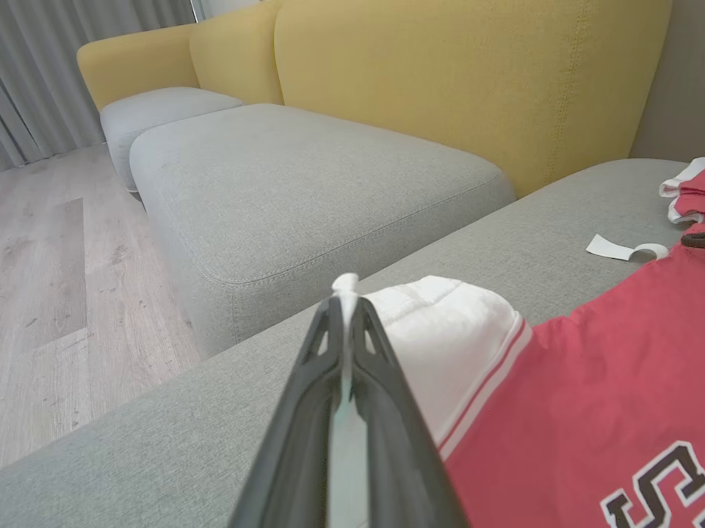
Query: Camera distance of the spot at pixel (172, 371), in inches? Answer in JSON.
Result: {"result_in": 29.7}
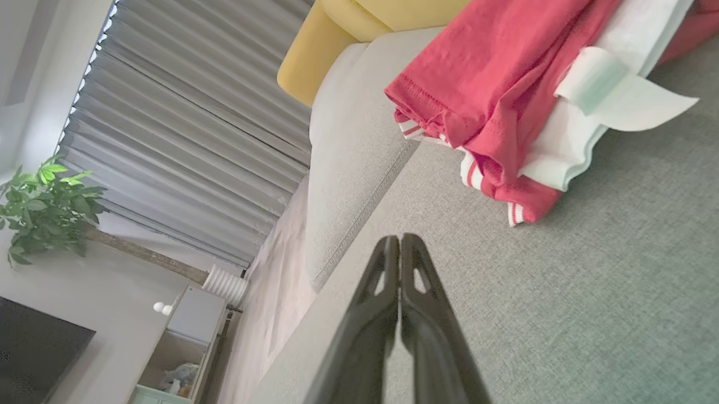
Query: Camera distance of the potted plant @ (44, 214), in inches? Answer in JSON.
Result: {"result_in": 112.2}
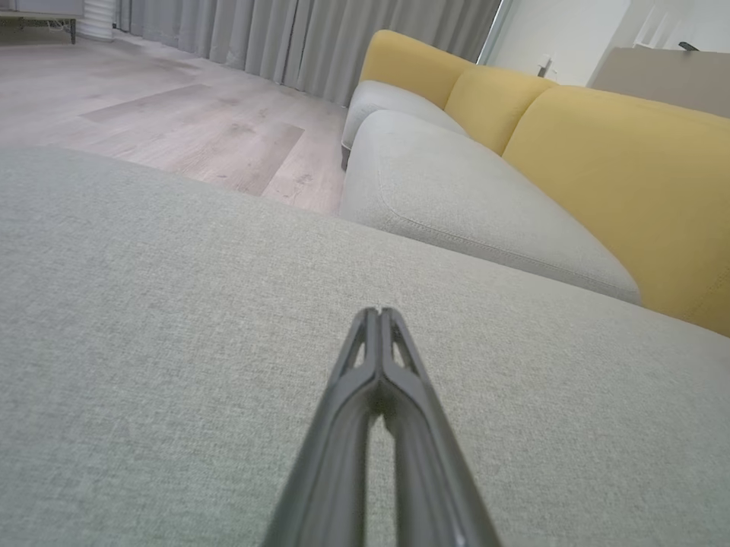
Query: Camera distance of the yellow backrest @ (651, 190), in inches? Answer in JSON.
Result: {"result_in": 30.7}
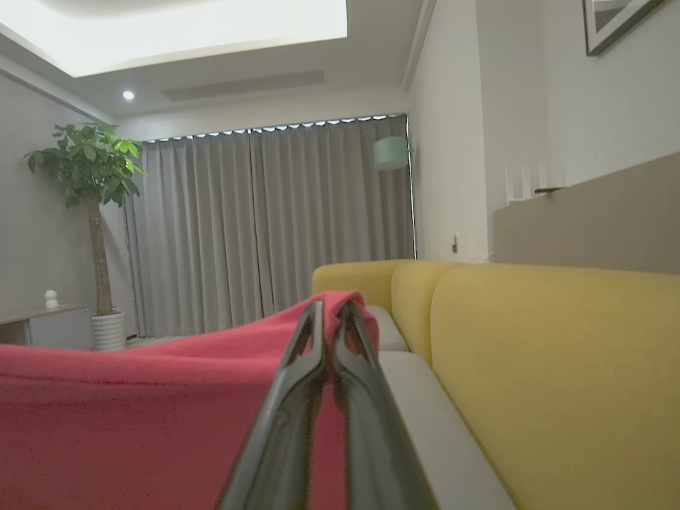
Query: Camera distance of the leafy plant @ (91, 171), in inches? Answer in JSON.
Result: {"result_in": 103.5}
